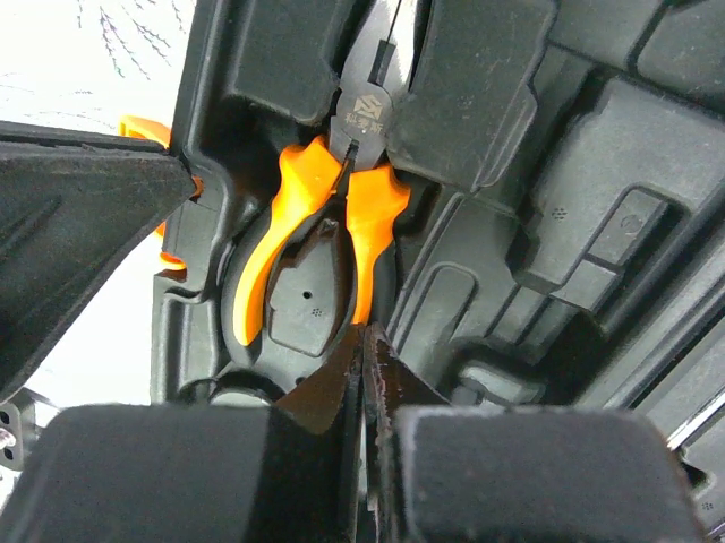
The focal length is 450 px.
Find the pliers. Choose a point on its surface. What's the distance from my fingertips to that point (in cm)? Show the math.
Where the fingertips would meet: pixel (364, 332), depth ≈ 14.9 cm
Pliers: pixel (378, 65), depth ≈ 10.5 cm
Ahead = object depth − fingertip depth = 10.5 − 14.9 = -4.4 cm
Right of the fingertips ≈ 0.4 cm
Down from the fingertips ≈ -6.9 cm
Straight-line distance = √(ahead² + right² + down²) = √((-4.4)² + 0.4² + (-6.9)²) = 8.2 cm
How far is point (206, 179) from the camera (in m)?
0.124
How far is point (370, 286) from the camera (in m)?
0.136
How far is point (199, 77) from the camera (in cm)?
11.1
